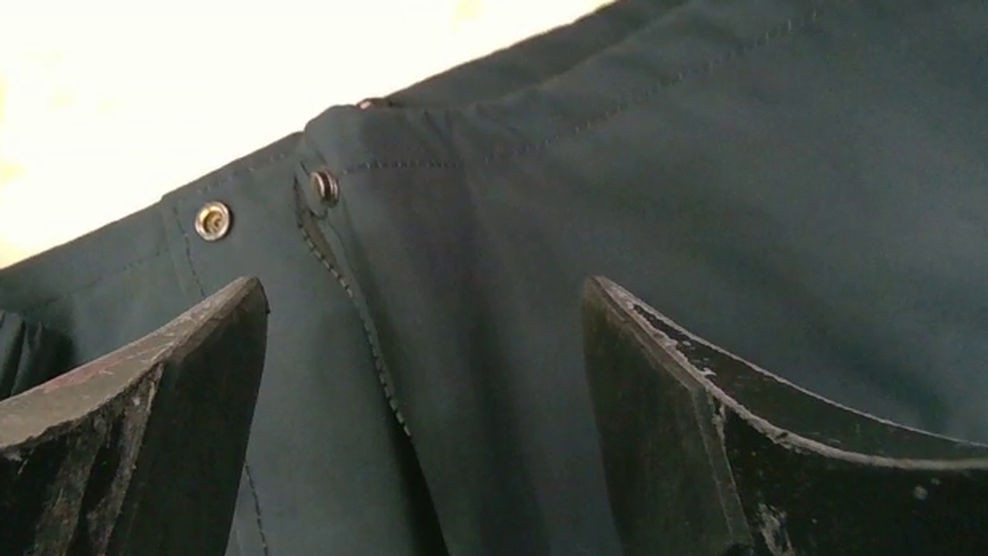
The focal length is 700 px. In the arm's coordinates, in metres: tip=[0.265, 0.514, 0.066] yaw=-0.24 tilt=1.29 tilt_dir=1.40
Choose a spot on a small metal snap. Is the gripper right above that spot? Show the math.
Small metal snap: at (212, 219)
Where the gripper would land: (439, 314)
Gap right in the picture ≈ -0.069 m
Gap up in the picture ≈ 0.034 m
Picture right, in the arm's axes = (cos(yaw), sin(yaw)) = (cos(-0.24), sin(-0.24)) = (0.971, -0.238)
Picture up, in the arm's axes = (-sin(yaw), cos(yaw)) = (0.238, 0.971)
Move = gap right · picture right + gap up · picture up = -0.069 · (0.971, -0.238) + 0.034 · (0.238, 0.971) = (-0.059, 0.049) m
Goal = tip + move = (0.265, 0.514) + (-0.059, 0.049) = (0.206, 0.563) m
Length of the move = √((-0.059)² + 0.049²) = 0.077 m
Lined up (within 0.02 m)? 0.077 ≥ 0.02, so no
